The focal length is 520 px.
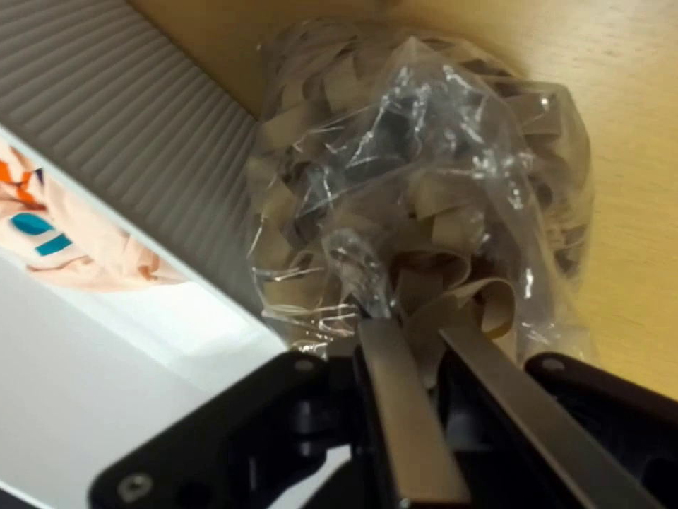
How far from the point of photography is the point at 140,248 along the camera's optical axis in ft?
1.093

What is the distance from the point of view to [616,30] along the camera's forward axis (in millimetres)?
285

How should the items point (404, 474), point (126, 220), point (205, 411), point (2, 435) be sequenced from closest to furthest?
point (404, 474) < point (205, 411) < point (126, 220) < point (2, 435)

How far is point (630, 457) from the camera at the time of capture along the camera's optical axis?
0.363 feet

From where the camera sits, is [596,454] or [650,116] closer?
[596,454]

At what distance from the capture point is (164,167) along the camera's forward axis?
243 millimetres

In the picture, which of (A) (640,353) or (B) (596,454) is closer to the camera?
(B) (596,454)

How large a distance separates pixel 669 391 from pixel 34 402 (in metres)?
0.525

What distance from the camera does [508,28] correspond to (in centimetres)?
29.1

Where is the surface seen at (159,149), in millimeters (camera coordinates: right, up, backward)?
(-88, 51, -248)

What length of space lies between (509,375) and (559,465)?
0.106 ft

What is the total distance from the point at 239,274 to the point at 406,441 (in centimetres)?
16.6

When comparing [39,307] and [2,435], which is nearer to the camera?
[2,435]

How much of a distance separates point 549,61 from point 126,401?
0.437m

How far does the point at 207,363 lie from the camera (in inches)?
19.85

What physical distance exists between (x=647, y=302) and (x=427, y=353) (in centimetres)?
32.0

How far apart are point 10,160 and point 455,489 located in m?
0.342

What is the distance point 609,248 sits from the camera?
37.1cm

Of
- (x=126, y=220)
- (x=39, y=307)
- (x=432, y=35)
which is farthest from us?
(x=39, y=307)

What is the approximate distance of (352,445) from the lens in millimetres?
124

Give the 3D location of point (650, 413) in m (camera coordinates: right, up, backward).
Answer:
(0.062, -0.032, -0.109)

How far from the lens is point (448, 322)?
150mm

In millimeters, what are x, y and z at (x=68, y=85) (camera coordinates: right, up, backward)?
(-121, 76, -224)
